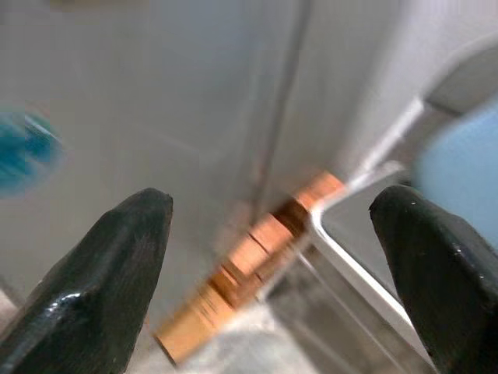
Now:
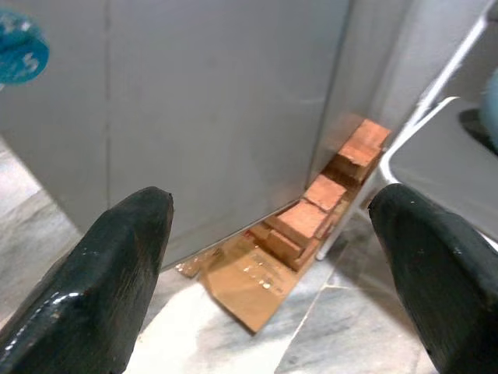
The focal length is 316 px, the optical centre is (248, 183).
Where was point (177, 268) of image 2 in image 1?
hidden
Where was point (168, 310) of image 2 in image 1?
hidden
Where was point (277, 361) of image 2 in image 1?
out of view
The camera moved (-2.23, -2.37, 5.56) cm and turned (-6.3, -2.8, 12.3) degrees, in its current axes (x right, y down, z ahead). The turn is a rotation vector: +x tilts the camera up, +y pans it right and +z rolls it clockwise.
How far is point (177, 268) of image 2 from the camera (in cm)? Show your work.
Match in image 1: hidden, so can't triangulate
Estimated depth ≈ 88.1 cm
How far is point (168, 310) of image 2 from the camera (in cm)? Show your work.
Match in image 1: hidden, so can't triangulate
Estimated depth ≈ 81.8 cm
